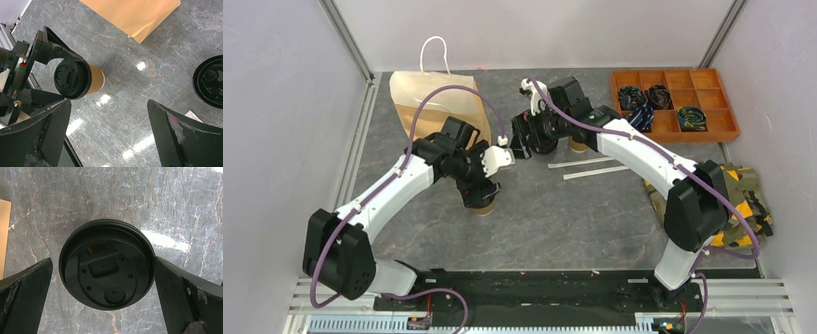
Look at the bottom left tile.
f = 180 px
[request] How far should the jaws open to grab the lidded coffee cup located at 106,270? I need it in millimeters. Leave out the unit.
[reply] 82
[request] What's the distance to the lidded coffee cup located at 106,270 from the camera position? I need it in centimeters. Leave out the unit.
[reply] 15.0
